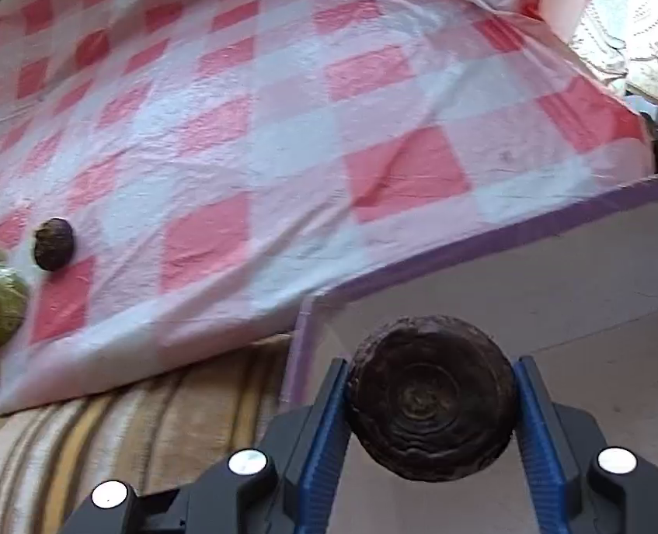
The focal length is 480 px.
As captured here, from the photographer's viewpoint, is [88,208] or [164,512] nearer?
[164,512]

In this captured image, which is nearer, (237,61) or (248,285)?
(248,285)

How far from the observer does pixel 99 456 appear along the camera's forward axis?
0.195m

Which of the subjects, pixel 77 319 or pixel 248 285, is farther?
pixel 77 319

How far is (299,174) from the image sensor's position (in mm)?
262

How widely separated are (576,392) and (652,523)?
0.219m

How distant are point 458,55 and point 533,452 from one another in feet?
0.900

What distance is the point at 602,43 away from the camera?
0.861 meters

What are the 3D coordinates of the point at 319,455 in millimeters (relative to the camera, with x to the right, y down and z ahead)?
(-3, 35, 85)

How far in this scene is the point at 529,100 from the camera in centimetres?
24.1

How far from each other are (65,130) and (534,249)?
1.544 feet

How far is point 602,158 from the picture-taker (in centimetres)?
19.9

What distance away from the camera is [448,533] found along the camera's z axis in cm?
22.4

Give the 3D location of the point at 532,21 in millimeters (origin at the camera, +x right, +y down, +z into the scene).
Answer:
(130, -167, 271)

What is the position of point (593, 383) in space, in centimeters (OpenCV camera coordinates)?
(15.2, 7.1, 24.3)

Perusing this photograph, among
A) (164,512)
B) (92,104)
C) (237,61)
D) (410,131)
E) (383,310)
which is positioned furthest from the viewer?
(92,104)

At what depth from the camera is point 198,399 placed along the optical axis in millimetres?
217

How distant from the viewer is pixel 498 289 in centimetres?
21.7

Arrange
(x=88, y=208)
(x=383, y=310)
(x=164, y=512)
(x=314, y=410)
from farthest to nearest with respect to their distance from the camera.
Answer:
(x=88, y=208)
(x=383, y=310)
(x=314, y=410)
(x=164, y=512)

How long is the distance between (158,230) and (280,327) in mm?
112

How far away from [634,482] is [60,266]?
33.4 cm

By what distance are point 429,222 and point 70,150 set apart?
0.367m

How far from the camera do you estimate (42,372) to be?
0.800 ft
